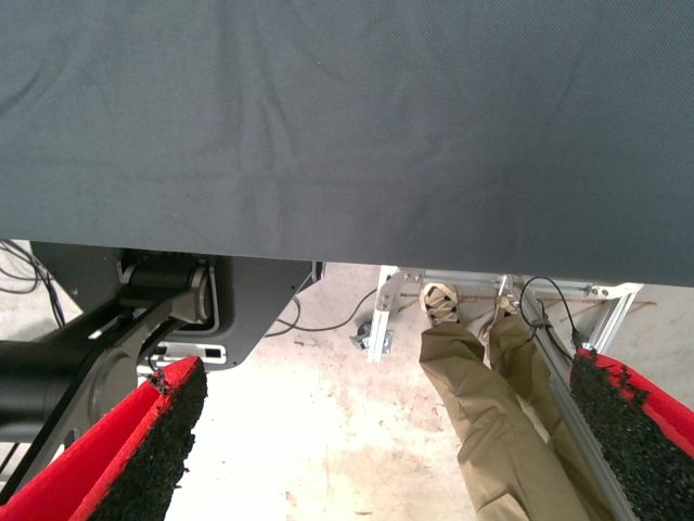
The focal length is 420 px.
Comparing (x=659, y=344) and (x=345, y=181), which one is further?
(x=659, y=344)

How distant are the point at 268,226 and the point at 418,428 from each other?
167.4 centimetres

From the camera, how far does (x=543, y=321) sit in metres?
1.025

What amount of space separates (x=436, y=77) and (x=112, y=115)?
0.175 m

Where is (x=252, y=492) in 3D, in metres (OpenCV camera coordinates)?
(-0.470, 1.100, 1.914)

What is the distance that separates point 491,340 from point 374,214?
1.226 m

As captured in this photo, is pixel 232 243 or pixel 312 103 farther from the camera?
pixel 232 243

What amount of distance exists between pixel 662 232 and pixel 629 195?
38mm

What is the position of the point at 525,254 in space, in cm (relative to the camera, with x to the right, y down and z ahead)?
(11.1, 0.0, 26.7)

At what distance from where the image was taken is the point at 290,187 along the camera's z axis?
0.806ft

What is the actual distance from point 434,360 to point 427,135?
0.988 meters

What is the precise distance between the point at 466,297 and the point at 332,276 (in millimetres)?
454

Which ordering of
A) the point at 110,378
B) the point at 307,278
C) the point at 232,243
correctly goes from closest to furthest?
the point at 232,243
the point at 110,378
the point at 307,278

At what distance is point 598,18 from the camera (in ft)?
0.668

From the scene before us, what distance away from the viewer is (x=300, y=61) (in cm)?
21.2

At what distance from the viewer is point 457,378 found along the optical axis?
3.354 feet

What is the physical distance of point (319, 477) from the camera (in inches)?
73.53

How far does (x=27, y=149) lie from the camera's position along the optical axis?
0.231 meters

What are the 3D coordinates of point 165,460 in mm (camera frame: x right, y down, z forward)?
(-34, 38, 75)

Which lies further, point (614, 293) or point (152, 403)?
point (614, 293)

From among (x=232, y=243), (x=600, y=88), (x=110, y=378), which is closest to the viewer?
(x=600, y=88)

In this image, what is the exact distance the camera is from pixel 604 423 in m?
0.084

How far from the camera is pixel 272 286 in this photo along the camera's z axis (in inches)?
39.46
